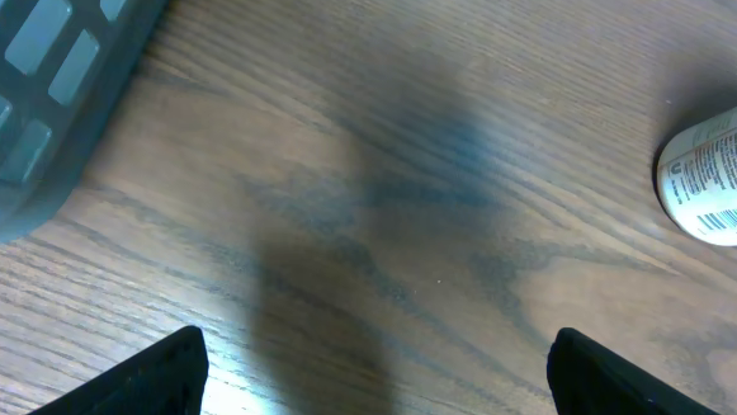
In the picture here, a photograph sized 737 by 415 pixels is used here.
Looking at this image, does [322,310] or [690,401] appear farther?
[322,310]

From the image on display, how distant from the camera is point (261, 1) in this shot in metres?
0.210

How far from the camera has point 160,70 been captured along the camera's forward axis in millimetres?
196

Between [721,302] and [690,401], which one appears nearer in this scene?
[690,401]

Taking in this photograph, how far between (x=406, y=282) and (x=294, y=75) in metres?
0.115

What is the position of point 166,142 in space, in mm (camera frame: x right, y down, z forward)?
(-93, -30, 190)

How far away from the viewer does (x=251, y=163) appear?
19.4 cm

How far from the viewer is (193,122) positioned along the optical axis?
0.193 meters

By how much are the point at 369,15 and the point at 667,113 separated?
0.180 metres

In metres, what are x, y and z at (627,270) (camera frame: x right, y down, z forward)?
(0.135, 0.033, 0.211)

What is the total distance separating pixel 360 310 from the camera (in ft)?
0.618

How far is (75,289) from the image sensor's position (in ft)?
0.569

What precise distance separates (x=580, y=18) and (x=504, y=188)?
118 millimetres

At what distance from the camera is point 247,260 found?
0.185 metres

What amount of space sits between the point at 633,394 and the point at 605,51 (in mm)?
229

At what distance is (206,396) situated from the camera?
17.3 centimetres

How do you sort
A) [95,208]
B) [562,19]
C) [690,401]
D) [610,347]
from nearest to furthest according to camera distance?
[690,401] → [95,208] → [610,347] → [562,19]

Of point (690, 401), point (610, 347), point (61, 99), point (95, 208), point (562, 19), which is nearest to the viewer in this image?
point (690, 401)

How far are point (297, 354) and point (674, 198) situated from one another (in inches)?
8.09

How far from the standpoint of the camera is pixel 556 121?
22.2 cm

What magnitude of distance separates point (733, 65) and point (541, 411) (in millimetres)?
239

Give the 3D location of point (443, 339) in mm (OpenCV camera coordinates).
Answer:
(35, 61, 191)

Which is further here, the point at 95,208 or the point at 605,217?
the point at 605,217
